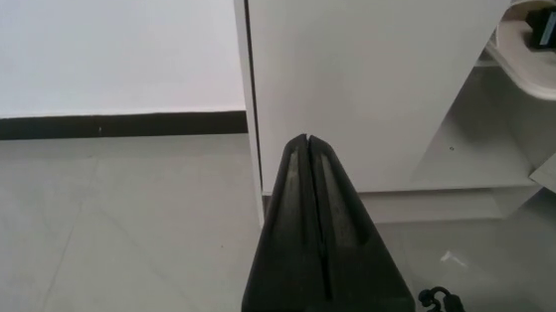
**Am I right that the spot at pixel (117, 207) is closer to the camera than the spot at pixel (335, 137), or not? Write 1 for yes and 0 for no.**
0

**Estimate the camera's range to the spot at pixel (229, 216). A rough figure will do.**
~53 cm

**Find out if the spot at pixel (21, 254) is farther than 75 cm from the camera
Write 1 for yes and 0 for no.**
0

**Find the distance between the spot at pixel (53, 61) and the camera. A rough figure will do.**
~50 cm

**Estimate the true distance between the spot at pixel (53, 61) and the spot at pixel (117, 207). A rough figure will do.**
~25 cm

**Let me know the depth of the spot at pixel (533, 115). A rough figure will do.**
~43 cm

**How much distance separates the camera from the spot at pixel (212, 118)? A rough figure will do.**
~59 cm

